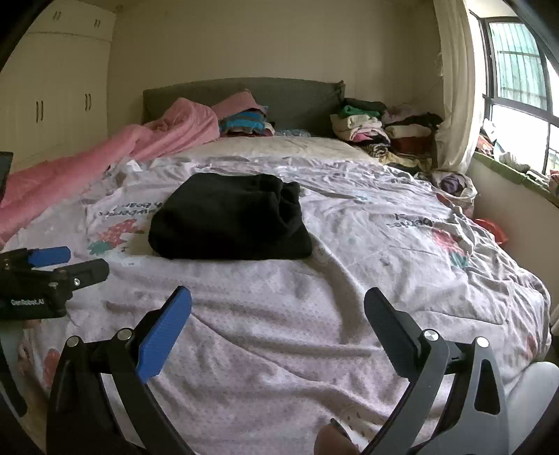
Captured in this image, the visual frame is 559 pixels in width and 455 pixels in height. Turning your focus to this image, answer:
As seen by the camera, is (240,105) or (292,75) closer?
(240,105)

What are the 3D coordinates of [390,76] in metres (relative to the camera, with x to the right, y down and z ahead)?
(1.344, -1.817, 1.809)

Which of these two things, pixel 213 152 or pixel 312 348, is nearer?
pixel 312 348

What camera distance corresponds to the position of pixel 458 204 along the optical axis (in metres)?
1.051

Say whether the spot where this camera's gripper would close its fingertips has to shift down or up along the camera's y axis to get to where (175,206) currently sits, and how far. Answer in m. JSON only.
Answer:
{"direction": "up", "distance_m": 0.066}

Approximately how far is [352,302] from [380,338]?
0.352 ft

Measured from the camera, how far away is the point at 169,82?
5.823 ft

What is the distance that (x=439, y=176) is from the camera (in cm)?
124.5

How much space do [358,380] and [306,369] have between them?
0.043 metres

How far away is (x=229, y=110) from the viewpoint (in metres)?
1.576

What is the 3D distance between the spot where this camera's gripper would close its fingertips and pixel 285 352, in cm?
6.5

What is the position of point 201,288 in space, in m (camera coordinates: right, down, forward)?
(-0.075, 0.058, 0.197)

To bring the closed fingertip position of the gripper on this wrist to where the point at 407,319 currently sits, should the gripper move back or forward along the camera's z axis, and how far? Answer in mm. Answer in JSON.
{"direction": "back", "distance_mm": 56}

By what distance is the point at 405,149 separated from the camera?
147.0cm

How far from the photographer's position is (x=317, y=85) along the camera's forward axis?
1797mm

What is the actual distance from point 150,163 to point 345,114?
1547mm

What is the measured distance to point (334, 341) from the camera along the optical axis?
0.161 m

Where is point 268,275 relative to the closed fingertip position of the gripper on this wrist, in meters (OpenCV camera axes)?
(-0.011, 0.013, 0.099)

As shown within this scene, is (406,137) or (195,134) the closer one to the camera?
(195,134)

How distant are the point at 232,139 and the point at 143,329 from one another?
62.73 inches

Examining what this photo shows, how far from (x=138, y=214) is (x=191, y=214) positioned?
0.199 meters

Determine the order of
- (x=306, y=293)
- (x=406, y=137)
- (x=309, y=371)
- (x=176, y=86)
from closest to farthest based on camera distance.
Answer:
(x=309, y=371) → (x=306, y=293) → (x=406, y=137) → (x=176, y=86)

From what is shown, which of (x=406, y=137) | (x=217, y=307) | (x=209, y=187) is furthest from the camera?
(x=406, y=137)

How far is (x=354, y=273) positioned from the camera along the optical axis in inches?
8.85

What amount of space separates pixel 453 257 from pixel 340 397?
29.1 centimetres

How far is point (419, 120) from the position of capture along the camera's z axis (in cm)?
144.8

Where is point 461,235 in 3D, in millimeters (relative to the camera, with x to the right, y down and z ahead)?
(351, 12, 297)
